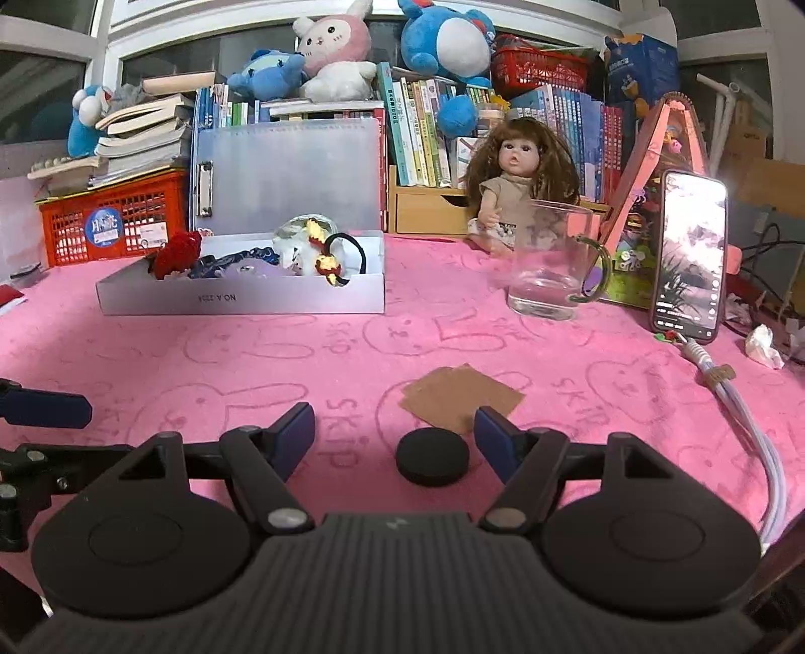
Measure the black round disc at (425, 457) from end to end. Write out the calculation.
Actual size: about 3.3 cm
Edges: (395, 457), (469, 457)
Apparent size = 469 - 395 = 74 px
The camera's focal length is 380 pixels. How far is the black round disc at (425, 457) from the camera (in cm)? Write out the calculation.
Distance from the camera = focal length * actual size / apparent size = 380 * 3.3 / 74 = 16.9 cm
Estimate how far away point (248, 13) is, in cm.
61.1
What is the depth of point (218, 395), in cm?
20.3
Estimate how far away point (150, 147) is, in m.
0.506
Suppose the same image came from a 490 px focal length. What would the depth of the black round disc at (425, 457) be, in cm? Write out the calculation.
Distance from the camera = focal length * actual size / apparent size = 490 * 3.3 / 74 = 21.9 cm
